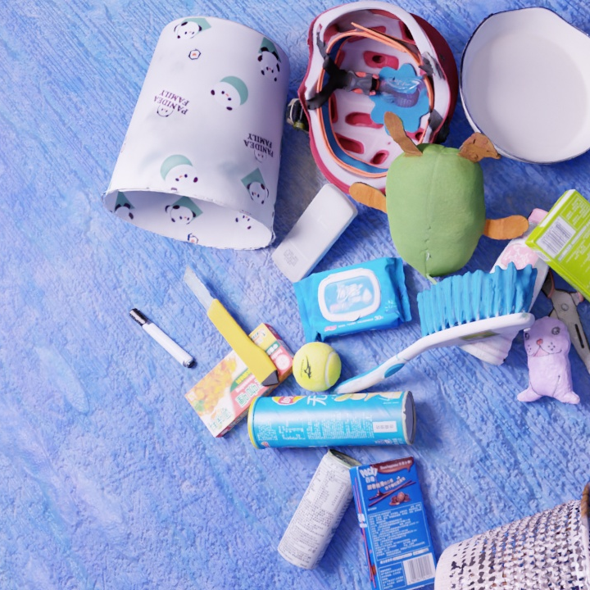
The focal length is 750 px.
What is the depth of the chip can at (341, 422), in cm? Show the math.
Edge pixels: (247, 421), (415, 417)
True span parallel to the image plane ≈ 21.9 cm
Apparent span = sqrt((415 - 247)^2 + (421 - 417)^2) = 168 px
Distance from the camera = focal length * true span / apparent span = 750 * 21.9 / 168 = 97.8 cm
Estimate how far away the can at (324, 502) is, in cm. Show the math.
Edge pixels: (347, 455), (293, 564)
True span parallel to the image plane ≈ 15.7 cm
Apparent span = sqrt((347 - 293)^2 + (564 - 455)^2) = 122 px
Distance from the camera = focal length * true span / apparent span = 750 * 15.7 / 122 = 96.5 cm
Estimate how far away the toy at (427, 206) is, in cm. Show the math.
Edge pixels: (388, 111), (493, 238)
True span parallel to the image plane ≈ 20.1 cm
Apparent span = sqrt((493 - 388)^2 + (238 - 111)^2) = 165 px
Distance from the camera = focal length * true span / apparent span = 750 * 20.1 / 165 = 91.4 cm
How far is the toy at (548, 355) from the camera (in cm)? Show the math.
Edge pixels: (548, 317), (548, 396)
True span parallel to the image plane ≈ 9.8 cm
Apparent span = 396 - 317 = 79 px
Distance from the camera = focal length * true span / apparent span = 750 * 9.8 / 79 = 93.0 cm
